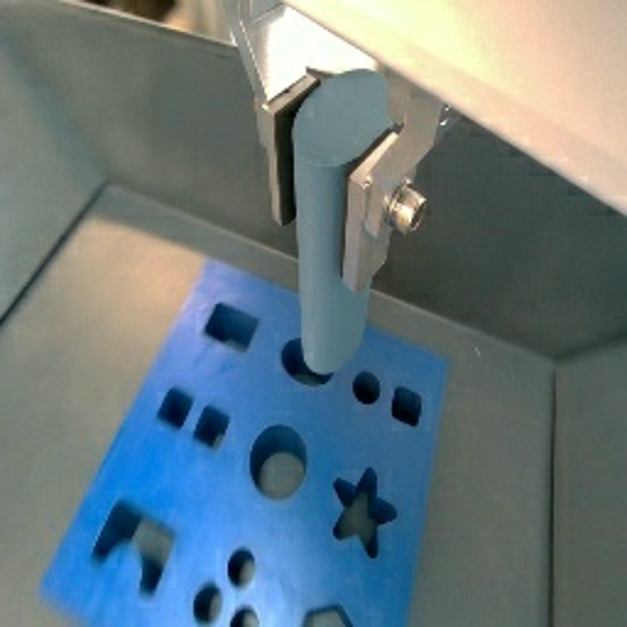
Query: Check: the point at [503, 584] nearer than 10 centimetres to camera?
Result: Nope.
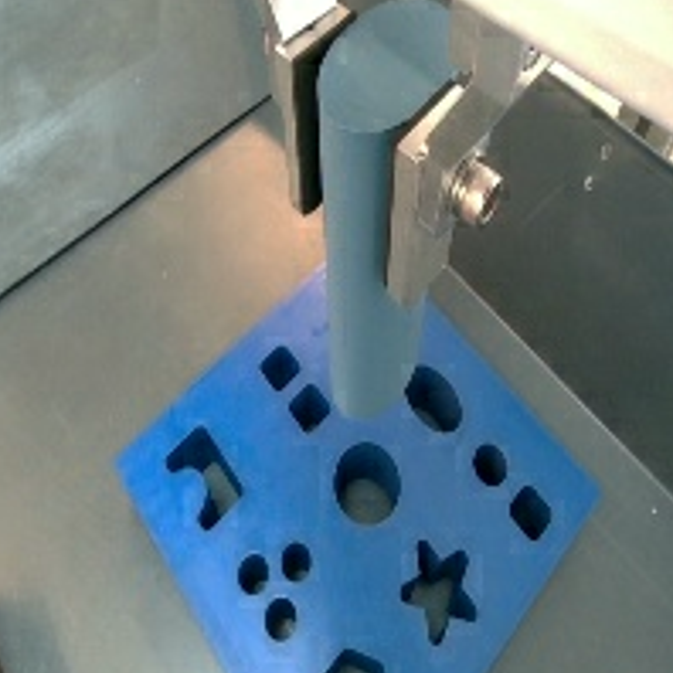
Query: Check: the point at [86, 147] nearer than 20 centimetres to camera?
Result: Nope.
